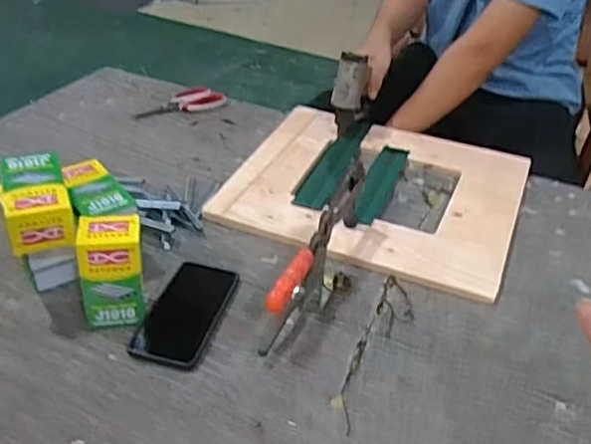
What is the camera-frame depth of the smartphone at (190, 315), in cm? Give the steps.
Edges: (209, 265), (157, 363)
Real size across the view ≈ 13.0 cm
Size in the image = √((209 − 157)² + (363 − 265)²) = 111 px
Focal length ≈ 600 px
Distance = focal length × real size / size in the image = 600 × 13.0 / 111 = 70.3 cm
